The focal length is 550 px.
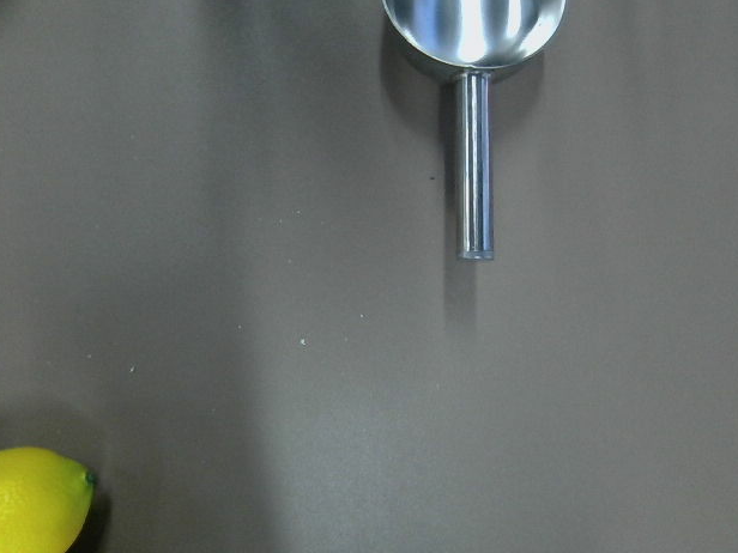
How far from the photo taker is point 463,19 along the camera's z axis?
0.298 meters

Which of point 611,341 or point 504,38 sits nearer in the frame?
point 504,38

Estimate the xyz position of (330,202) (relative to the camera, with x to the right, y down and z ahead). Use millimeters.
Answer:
(-22, -43, 320)

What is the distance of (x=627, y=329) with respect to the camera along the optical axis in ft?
1.095

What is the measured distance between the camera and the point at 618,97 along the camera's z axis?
0.328 m

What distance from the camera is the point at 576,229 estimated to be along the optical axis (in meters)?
0.330

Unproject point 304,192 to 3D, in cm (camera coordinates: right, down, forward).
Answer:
(-3.7, -4.9, 31.9)

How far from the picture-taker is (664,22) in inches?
12.90

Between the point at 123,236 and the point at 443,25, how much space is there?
0.693 feet

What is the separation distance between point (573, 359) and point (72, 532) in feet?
0.948

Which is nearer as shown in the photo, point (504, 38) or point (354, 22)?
point (504, 38)

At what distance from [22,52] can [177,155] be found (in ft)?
0.333

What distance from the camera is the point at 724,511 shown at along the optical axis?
34.2 cm

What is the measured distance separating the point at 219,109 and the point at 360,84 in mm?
81

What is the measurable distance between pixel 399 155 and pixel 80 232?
18.6cm

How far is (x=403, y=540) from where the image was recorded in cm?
33.0

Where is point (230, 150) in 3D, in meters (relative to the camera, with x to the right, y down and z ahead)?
(-0.079, -0.072, 0.315)

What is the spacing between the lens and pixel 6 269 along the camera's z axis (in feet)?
1.017

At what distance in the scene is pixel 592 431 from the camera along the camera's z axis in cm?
33.5

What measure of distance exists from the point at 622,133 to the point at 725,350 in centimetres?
14.7
